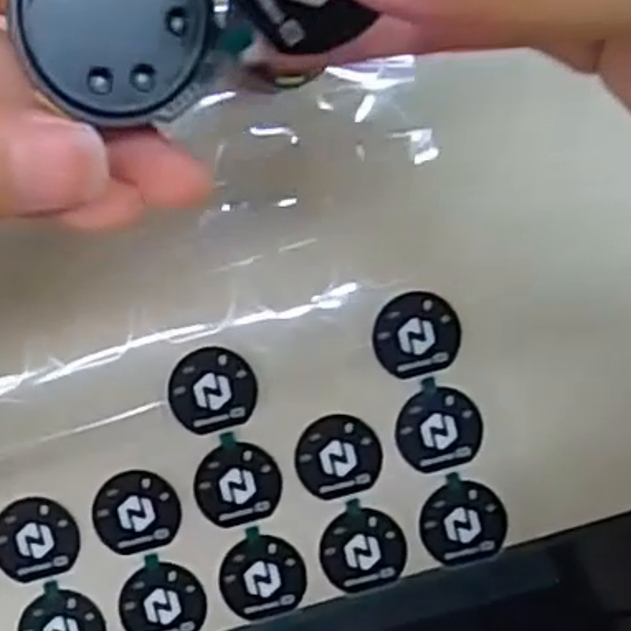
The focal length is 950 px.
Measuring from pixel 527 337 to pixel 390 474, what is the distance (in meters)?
0.056

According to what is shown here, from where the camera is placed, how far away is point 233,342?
0.850ft

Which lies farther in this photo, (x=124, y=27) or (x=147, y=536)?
(x=147, y=536)

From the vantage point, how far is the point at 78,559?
256 millimetres

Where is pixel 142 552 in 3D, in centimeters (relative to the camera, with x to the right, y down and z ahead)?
(-4.8, 6.6, 25.9)

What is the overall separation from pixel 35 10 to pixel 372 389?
15.6 cm

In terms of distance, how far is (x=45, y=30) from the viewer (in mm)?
135

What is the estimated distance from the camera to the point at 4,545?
25.2 cm

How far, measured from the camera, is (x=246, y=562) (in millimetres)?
262

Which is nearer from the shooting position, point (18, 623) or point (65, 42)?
point (65, 42)

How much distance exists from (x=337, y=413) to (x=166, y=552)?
6.2cm

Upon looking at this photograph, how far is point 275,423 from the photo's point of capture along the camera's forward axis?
0.263 m

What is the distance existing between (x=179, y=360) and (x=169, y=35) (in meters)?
0.127

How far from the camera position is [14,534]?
25.3 centimetres

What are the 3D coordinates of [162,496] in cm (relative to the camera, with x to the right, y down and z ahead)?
(-4.2, 5.0, 25.9)

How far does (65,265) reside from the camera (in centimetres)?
26.3

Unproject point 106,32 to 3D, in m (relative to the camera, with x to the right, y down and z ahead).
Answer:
(-0.030, -0.041, 0.139)

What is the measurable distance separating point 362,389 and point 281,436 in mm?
26

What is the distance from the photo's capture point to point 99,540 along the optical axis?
0.842ft

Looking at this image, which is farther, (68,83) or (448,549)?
(448,549)

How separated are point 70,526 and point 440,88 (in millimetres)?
158
